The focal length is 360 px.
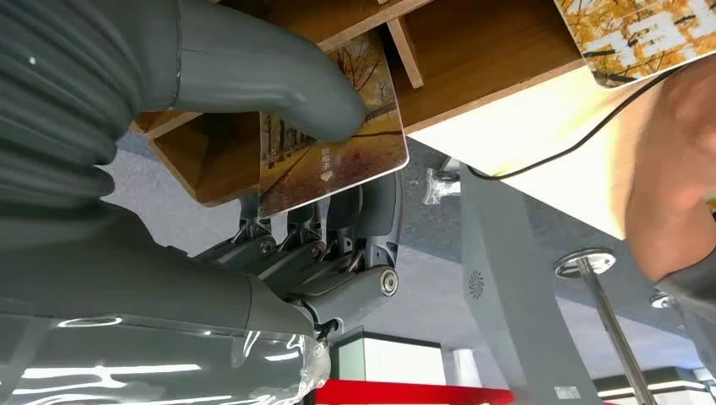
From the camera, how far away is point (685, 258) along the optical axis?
387 mm

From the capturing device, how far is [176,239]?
186.4 centimetres

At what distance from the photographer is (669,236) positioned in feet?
1.199

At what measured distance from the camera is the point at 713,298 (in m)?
0.382

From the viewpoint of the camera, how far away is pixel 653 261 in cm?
40.4

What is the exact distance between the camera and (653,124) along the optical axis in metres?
0.306
